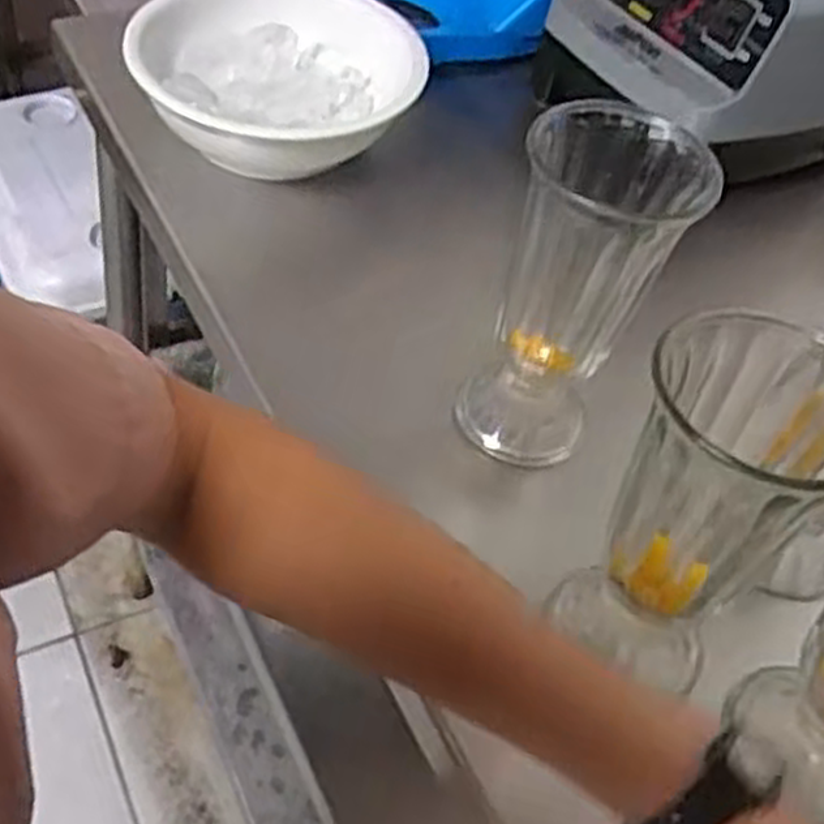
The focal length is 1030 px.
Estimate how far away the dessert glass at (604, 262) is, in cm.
53.8
